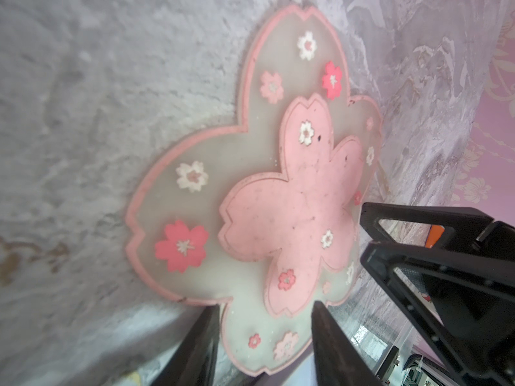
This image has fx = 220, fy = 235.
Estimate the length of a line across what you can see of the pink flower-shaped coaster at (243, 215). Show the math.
True size: about 12.4 cm
Edge pixels: (192, 304), (357, 96)
Apparent size = sqrt((357 - 192)^2 + (304 - 96)^2) = 265 px
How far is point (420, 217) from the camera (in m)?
0.147
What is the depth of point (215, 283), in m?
0.088
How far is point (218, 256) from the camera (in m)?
0.085
